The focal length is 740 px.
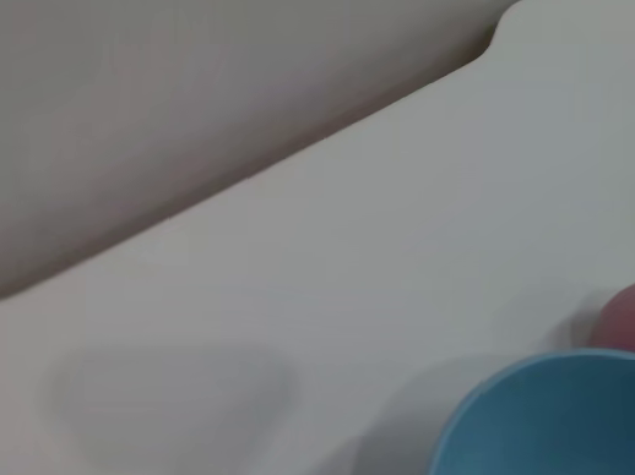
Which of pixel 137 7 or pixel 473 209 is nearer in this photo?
pixel 137 7

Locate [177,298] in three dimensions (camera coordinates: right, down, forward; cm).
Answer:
(-6.9, 3.0, 36.8)

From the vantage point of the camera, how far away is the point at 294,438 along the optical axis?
333 mm

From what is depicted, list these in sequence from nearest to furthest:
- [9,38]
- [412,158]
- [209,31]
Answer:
1. [9,38]
2. [209,31]
3. [412,158]

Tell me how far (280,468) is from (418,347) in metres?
0.090

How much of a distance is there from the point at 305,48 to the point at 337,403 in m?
0.192

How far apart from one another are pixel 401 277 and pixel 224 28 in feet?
0.493

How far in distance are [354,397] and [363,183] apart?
127mm

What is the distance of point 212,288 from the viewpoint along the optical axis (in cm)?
37.3

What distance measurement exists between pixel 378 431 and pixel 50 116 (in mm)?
202

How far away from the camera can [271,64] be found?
40.1 centimetres

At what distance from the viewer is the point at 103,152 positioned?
36.8cm

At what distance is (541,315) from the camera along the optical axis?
1.241 feet

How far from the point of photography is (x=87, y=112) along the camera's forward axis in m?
0.343

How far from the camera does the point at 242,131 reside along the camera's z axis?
1.397 ft

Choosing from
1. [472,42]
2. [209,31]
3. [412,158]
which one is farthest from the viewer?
[472,42]

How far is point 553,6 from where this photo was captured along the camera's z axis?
51.2 cm

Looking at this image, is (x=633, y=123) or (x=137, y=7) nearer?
(x=137, y=7)

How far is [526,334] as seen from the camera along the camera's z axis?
0.372 meters

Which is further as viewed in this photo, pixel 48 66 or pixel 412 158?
pixel 412 158

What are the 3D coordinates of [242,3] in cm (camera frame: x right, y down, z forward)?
(-3.5, -10.9, 35.4)

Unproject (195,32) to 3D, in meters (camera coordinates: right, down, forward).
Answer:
(-0.056, -0.095, 0.349)

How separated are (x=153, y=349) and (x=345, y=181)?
141mm
